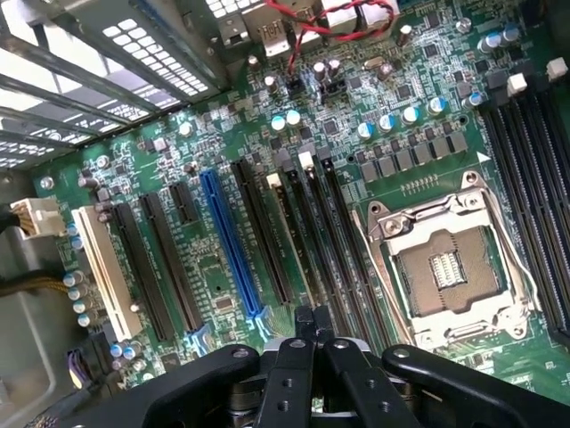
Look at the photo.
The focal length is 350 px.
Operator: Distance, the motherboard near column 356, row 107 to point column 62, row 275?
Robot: 216 millimeters
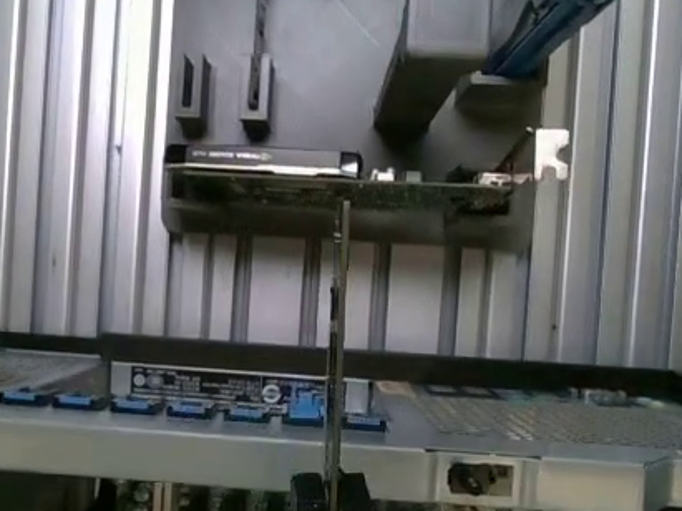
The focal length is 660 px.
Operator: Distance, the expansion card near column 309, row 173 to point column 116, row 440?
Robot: 147 millimeters
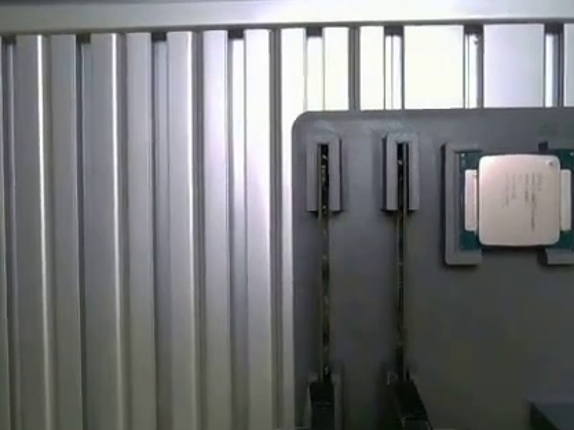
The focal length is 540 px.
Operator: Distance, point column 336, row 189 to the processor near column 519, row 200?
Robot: 84 millimeters
